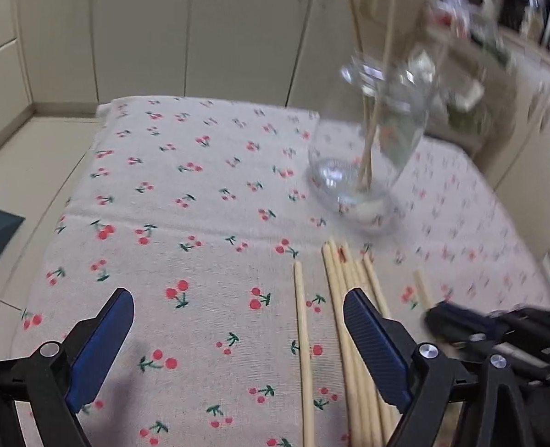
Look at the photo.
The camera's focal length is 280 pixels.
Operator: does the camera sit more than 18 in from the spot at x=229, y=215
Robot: Nope
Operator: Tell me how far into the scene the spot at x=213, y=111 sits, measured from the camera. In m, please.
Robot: Roughly 0.289 m
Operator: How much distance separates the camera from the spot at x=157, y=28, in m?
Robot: Roughly 0.714 m
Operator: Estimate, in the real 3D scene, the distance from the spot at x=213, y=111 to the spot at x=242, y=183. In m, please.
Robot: Roughly 0.118 m
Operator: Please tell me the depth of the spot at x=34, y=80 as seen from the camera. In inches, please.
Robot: Roughly 29.5 in
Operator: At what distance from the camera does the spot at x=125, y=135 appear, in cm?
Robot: Roughly 22.9 cm
